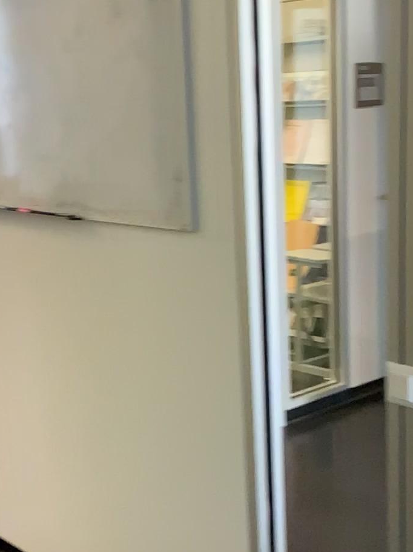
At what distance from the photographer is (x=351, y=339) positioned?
4.97m

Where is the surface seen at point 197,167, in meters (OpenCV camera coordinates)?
(-0.02, -0.26, 2.31)

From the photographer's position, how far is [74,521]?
3053 millimetres

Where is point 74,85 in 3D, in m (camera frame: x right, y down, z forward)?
(-0.36, -0.51, 2.63)

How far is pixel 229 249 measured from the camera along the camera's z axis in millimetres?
2293

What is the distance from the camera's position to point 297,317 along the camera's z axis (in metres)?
4.82

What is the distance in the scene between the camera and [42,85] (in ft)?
9.00

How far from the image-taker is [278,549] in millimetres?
2469

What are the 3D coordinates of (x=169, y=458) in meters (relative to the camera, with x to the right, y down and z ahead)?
(-0.10, 0.49, 2.59)

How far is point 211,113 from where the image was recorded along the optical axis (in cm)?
224

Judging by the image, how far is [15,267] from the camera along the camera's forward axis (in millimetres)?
3053

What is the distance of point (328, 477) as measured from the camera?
3.93 m
